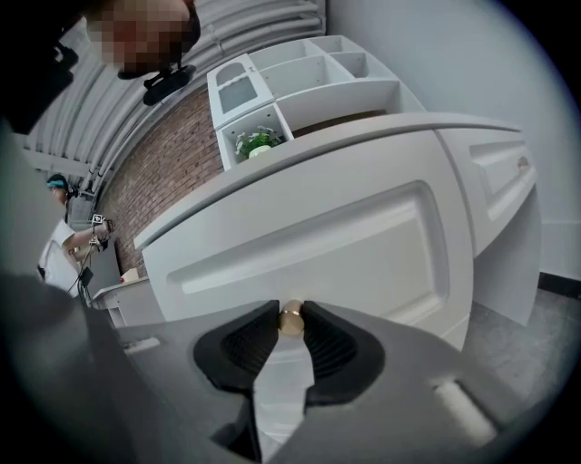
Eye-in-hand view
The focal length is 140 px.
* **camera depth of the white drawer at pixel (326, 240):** 10.8 cm
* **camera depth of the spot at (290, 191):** 10.5 cm
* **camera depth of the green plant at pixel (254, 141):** 51.9 cm
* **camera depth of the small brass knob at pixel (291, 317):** 9.6 cm
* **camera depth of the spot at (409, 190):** 9.7 cm
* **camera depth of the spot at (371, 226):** 10.3 cm
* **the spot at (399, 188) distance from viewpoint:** 9.7 cm
